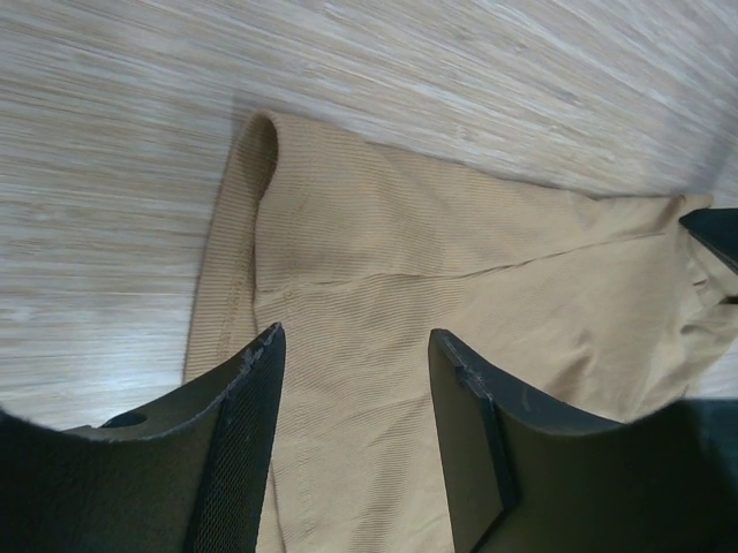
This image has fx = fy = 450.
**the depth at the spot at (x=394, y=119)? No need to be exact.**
I'd say 0.19 metres.

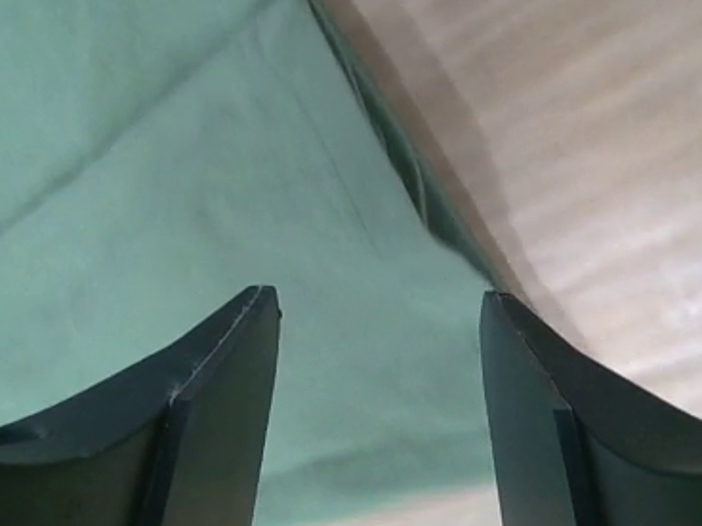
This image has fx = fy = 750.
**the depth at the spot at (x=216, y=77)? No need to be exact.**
I'd say 0.22 metres.

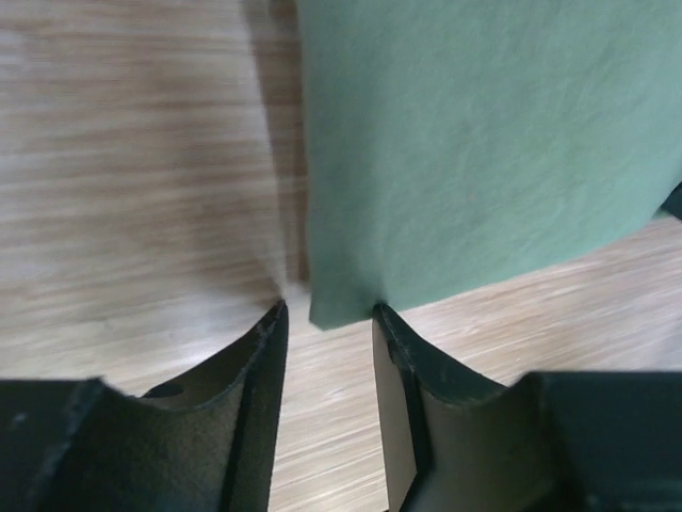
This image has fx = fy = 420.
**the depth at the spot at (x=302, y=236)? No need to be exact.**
I'd say 0.14 metres.

